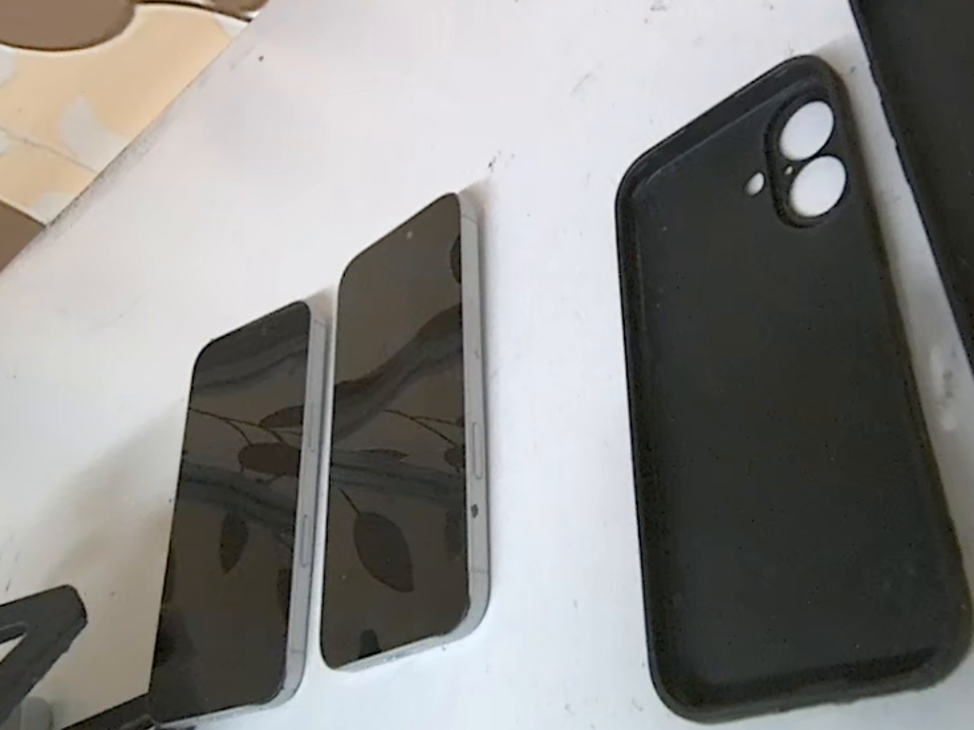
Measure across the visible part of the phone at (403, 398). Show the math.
Actual size ≈ 14.5 cm
Edges: (403, 223), (403, 653)
Size in the image = 653 - 223 = 430 px
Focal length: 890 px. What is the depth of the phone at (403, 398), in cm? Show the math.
Depth = focal length * actual size / size in the image = 890 * 14.5 / 430 = 30.0 cm
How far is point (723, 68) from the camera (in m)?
0.270
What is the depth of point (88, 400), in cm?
50.0
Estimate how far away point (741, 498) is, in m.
0.214
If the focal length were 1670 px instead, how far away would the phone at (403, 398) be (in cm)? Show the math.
Depth = focal length * actual size / size in the image = 1670 * 14.5 / 430 = 56.3 cm
